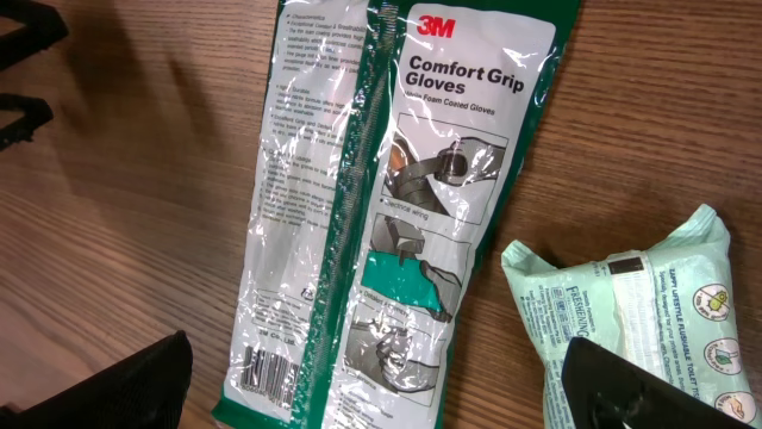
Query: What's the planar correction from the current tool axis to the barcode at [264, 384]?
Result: 68 mm to the left / 118 mm down
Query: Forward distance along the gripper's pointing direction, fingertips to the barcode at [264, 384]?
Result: 95 mm
